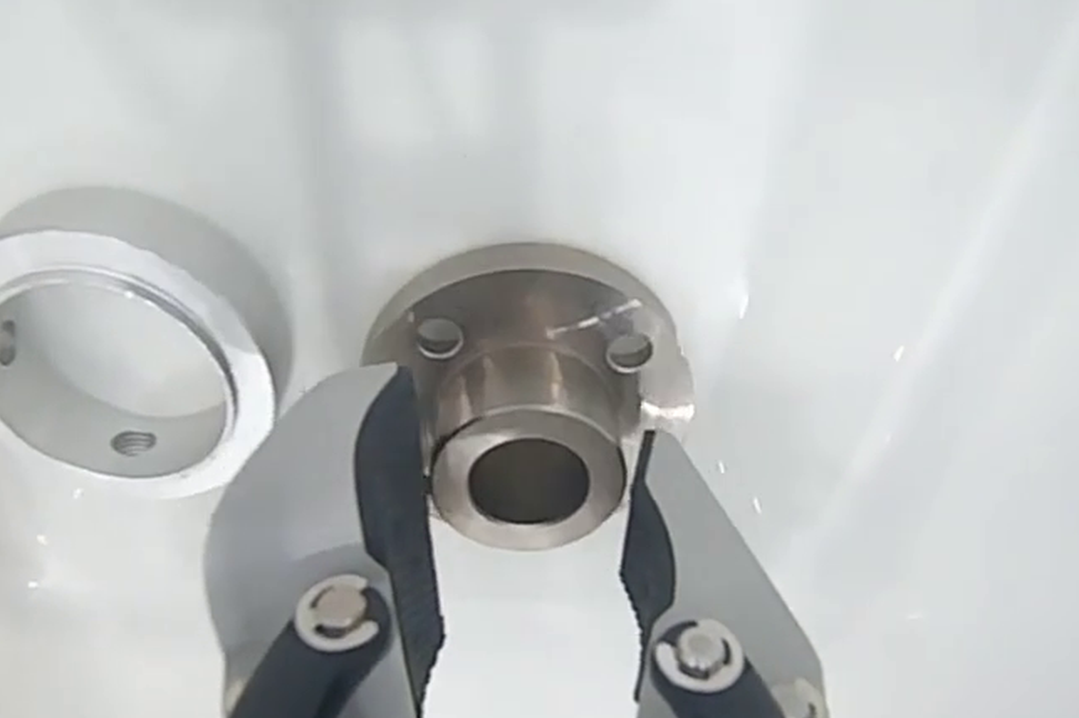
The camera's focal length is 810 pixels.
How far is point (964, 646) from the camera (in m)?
0.191
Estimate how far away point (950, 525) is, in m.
0.163
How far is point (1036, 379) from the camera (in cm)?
14.0
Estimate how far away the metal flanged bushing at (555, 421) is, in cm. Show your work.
Real size ≈ 4.7 cm
Edge pixels: (474, 251), (604, 522)
Size in the image = sqrt((604 - 474)^2 + (522 - 251)^2) = 301 px
Distance from the camera = focal length * real size / size in the image = 810 * 4.7 / 301 = 12.6 cm
